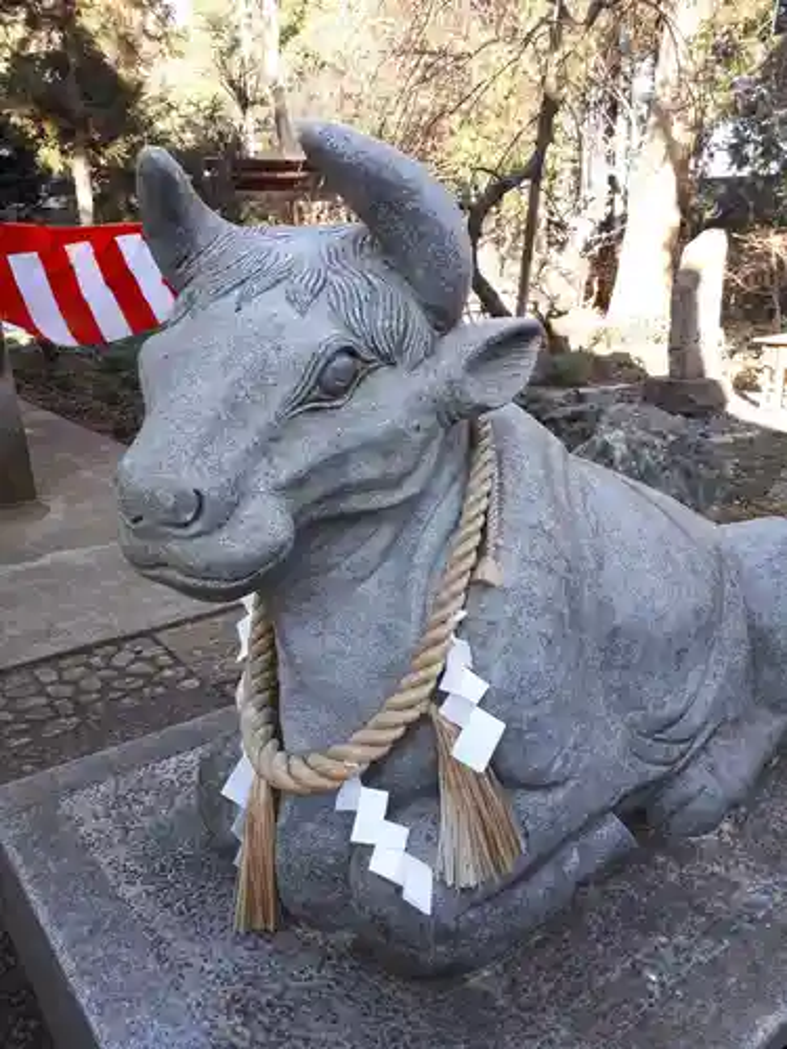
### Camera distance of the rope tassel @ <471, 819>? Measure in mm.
about 1822 mm

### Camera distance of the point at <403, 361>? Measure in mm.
about 1707 mm

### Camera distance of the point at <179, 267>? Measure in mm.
about 1777 mm

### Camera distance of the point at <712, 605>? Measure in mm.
about 2112 mm

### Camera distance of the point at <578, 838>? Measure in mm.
about 1953 mm

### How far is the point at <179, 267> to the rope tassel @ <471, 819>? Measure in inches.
about 29.4 in

